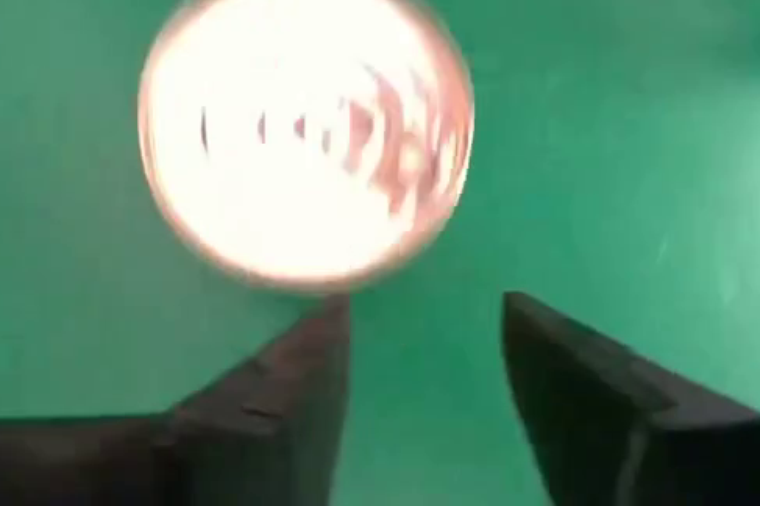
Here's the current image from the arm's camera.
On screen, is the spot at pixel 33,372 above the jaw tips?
No.

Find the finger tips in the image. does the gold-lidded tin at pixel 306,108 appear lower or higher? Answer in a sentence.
The gold-lidded tin at pixel 306,108 is higher in the image.

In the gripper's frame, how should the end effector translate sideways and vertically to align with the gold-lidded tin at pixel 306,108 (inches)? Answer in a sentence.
The alignment correction needed for the gold-lidded tin at pixel 306,108 in the gripper's frame is 1.2 inches left and 1.5 inches up.

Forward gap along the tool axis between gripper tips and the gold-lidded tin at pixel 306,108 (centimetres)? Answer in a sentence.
To be level with the gold-lidded tin at pixel 306,108, the gripper must still advance 4.3 centimetres.

